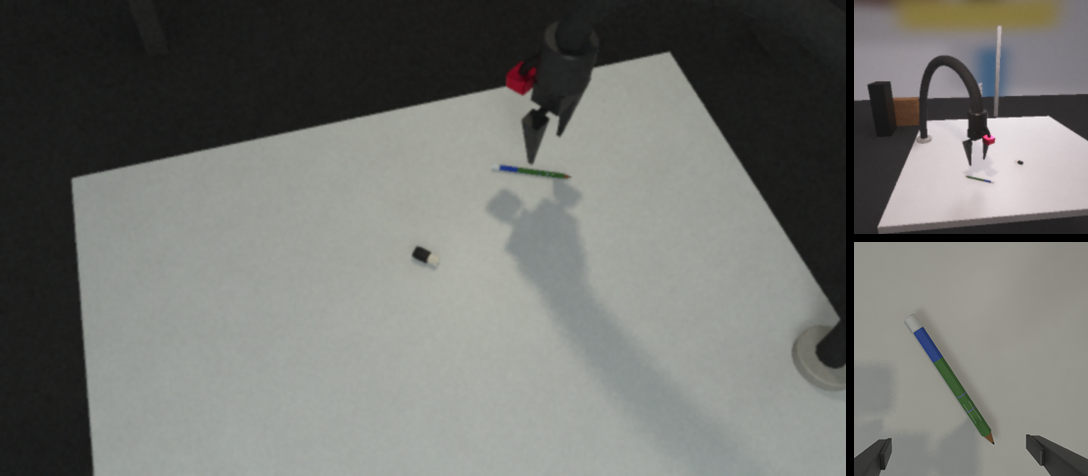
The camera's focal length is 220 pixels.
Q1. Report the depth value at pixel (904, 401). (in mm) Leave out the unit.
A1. 178

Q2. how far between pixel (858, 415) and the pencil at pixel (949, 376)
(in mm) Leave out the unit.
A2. 84

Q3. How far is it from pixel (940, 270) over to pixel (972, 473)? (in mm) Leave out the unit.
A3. 171

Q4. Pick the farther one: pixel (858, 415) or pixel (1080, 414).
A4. pixel (1080, 414)

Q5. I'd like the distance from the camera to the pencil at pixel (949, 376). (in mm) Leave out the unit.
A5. 172

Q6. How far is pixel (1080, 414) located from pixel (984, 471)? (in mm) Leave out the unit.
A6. 94

